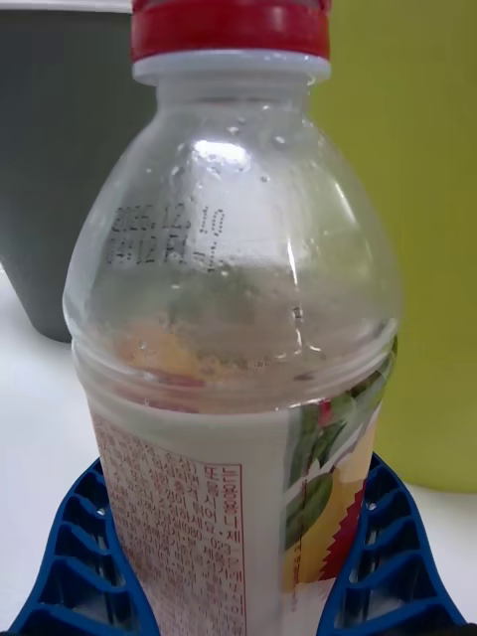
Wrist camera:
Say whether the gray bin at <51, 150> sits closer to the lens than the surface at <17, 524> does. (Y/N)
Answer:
N
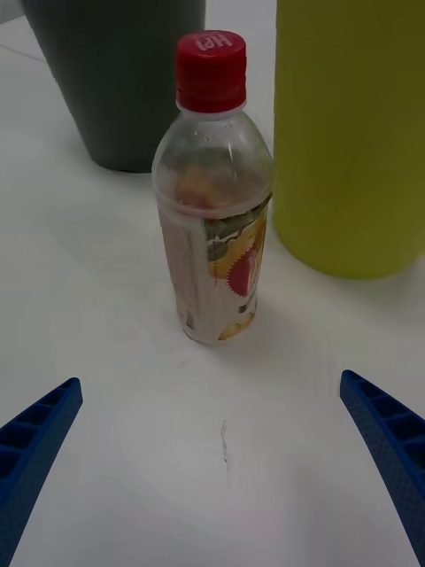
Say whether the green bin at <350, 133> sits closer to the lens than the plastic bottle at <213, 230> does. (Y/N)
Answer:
N
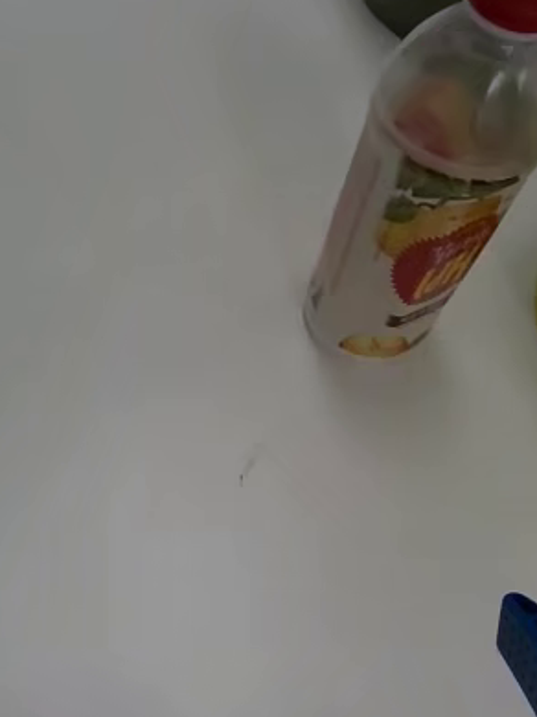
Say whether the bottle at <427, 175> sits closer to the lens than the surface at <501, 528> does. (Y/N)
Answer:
Y
